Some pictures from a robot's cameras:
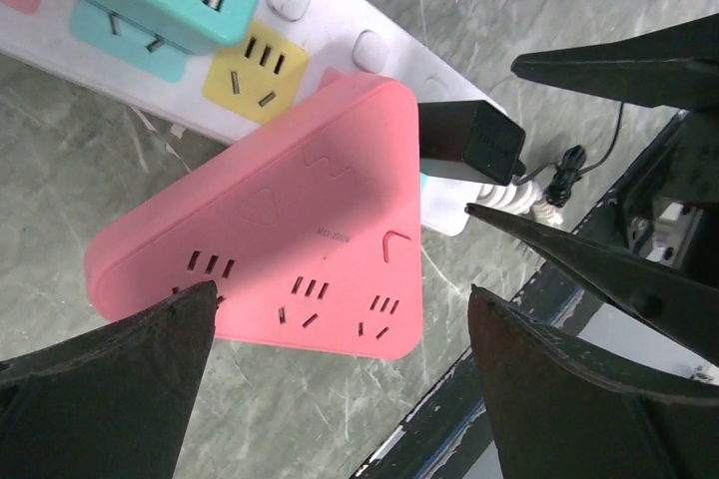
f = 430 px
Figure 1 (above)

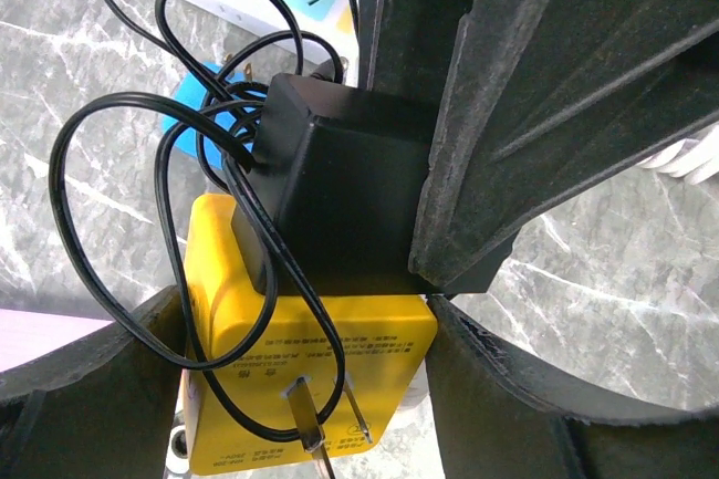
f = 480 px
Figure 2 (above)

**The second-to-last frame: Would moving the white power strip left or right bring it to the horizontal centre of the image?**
right

